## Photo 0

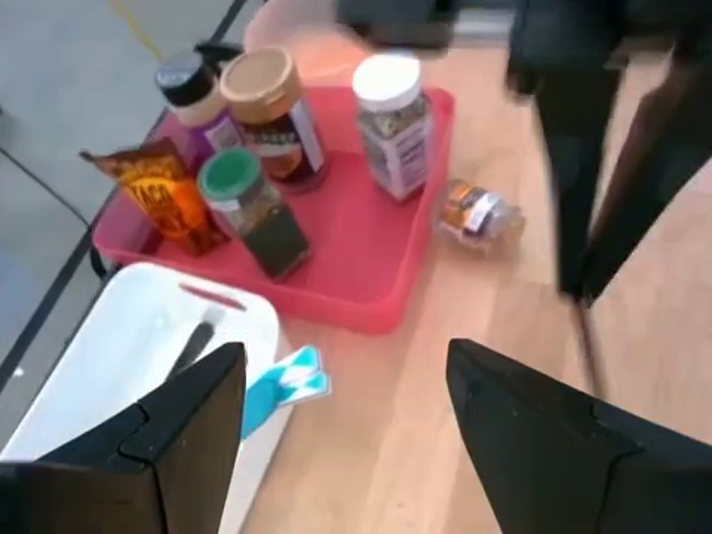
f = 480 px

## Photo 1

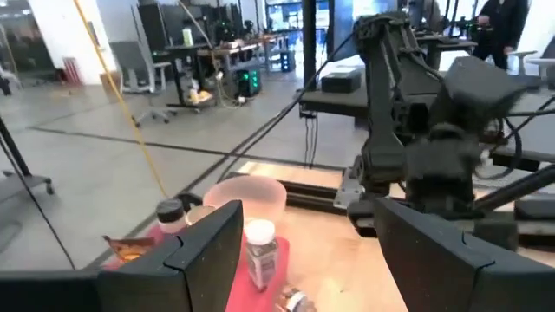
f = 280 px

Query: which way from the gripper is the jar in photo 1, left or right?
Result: left
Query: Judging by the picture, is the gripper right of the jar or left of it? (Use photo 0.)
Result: right
